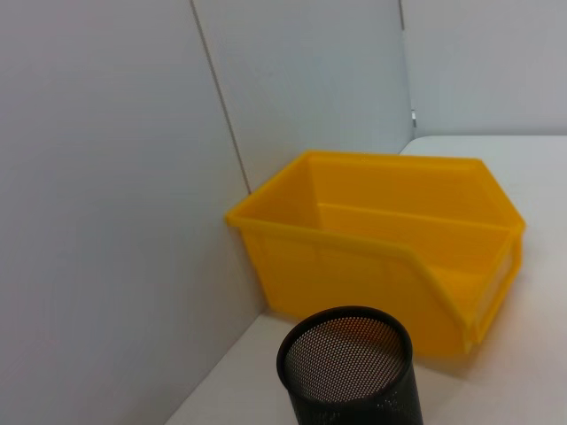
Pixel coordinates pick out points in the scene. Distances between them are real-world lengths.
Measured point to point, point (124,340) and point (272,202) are 7 inches apart.
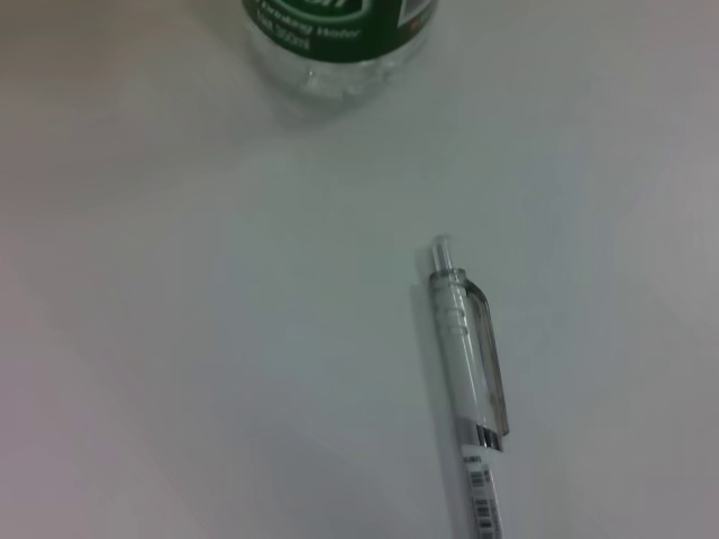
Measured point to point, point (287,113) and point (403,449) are 4 inches apart.
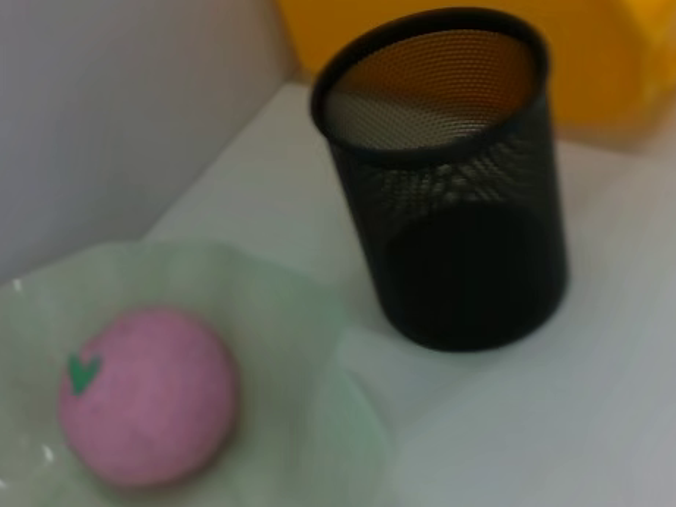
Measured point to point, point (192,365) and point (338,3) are 9 inches apart.
